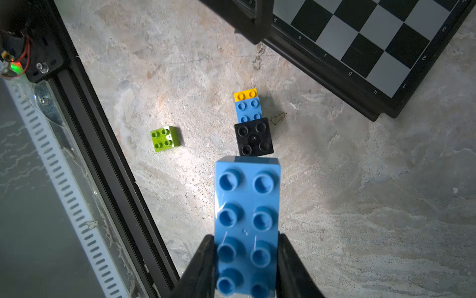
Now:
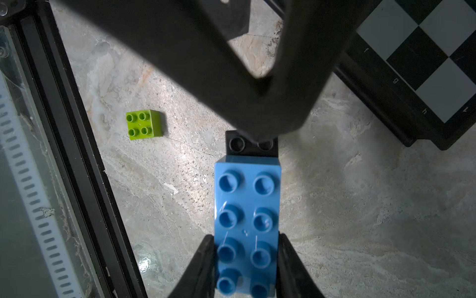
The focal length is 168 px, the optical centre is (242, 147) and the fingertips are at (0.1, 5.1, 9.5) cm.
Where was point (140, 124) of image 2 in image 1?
[162, 138]
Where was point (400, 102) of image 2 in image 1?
[357, 89]
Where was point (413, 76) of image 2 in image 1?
[362, 69]
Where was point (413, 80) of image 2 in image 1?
[362, 71]
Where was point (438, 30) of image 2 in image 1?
[374, 33]
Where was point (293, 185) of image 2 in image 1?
[289, 167]
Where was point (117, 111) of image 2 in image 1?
[141, 132]
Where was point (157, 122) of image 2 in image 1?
[174, 135]
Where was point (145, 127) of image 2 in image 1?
[167, 140]
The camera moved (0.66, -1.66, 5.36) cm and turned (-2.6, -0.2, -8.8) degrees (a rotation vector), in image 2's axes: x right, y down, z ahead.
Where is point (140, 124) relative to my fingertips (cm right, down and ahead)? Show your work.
Match in image 1: (162, 138)
Lens distortion: small
With the camera's turn undone = (162, 138) rotated by (2.6, 0.2, 8.8) degrees = (165, 118)
Disparity in x = 165 − 140 = 25 px
Pixels from centre = 165 − 242 = -77 px
Depth = (focal length × move right − pixels from centre × move ahead) ÷ disparity = (168 × 0.66 − (-77) × 5.36) ÷ 25 = (110.88 − (-412.72)) ÷ 25 = 523.6 ÷ 25 = 20.9 cm
Right of the camera ≈ -12.7 cm
Down from the camera ≈ -2.7 cm
Offset = (right, down, depth) − fingertips = (-12.7, -2.7, 20.9) − (0.1, 5.1, 9.5) = (-12.8, -7.8, 11.4) cm
Between the fingers? no
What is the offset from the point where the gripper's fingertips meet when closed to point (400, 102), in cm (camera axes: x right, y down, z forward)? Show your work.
Match in image 1: (357, 89)
Lens distortion: small
With the camera's turn undone = (357, 89) rotated by (2.6, 0.2, 8.8) degrees = (368, 99)
Disparity in x = 368 − 400 = -32 px
Pixels from centre = 368 − 242 = 126 px
Depth = (focal length × move right − pixels from centre × move ahead) ÷ disparity = (168 × 0.66 − 126 × 5.36) ÷ (-32) = (110.88 − 675.36) ÷ (-32) = -564.48 ÷ (-32) = 17.6 cm
Right of the camera ≈ 16.6 cm
Down from the camera ≈ -4.3 cm
Offset = (right, down, depth) − fingertips = (16.6, -4.3, 17.6) − (0.1, 5.1, 9.5) = (16.5, -9.4, 8.1) cm
Between the fingers? no
